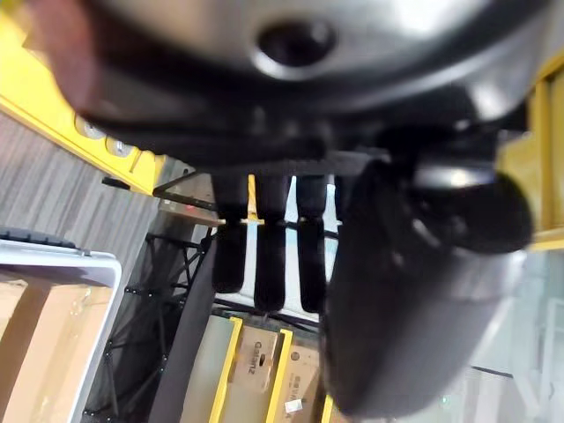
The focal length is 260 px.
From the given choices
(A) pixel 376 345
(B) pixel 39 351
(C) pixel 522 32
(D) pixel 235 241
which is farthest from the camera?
(B) pixel 39 351

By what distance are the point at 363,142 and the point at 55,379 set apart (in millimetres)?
601

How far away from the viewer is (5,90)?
1.617ft

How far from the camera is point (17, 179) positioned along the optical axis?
77.1 centimetres

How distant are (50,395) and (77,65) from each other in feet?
1.93

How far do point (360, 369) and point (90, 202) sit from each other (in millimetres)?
1346

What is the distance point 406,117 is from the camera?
45 mm

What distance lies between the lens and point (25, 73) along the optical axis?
0.52m

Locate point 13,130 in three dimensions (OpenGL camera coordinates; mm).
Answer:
(-788, 268, -720)

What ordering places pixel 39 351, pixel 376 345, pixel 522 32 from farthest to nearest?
pixel 39 351 > pixel 376 345 > pixel 522 32

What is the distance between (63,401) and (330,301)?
61.6 centimetres

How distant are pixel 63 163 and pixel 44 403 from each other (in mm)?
827

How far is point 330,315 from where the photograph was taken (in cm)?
7.2

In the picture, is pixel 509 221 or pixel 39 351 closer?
pixel 509 221

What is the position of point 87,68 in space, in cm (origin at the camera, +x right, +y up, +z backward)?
(-3.4, 2.6, -4.3)

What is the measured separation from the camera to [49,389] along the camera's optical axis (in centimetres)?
40.8

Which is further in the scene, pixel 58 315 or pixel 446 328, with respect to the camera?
pixel 58 315

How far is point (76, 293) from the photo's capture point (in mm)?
421

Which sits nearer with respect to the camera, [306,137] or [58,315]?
[306,137]

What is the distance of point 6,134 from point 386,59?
42.14 inches

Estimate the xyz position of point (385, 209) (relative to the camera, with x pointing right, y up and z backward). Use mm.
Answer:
(18, 3, -52)

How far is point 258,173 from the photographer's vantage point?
6.7cm

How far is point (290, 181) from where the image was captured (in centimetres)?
12.6
